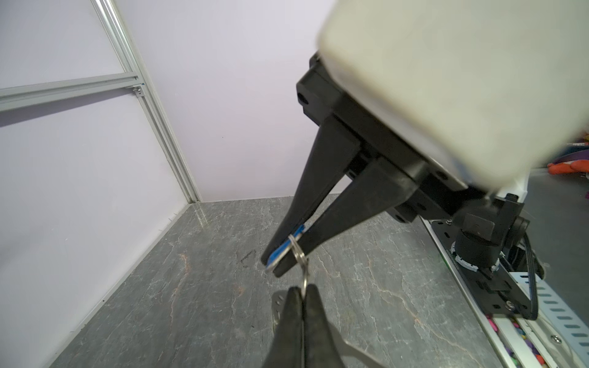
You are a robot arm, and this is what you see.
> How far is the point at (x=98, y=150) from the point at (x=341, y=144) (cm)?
64.1 cm
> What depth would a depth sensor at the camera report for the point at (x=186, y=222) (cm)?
64.1 cm
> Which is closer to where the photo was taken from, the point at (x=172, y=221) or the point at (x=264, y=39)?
the point at (x=264, y=39)
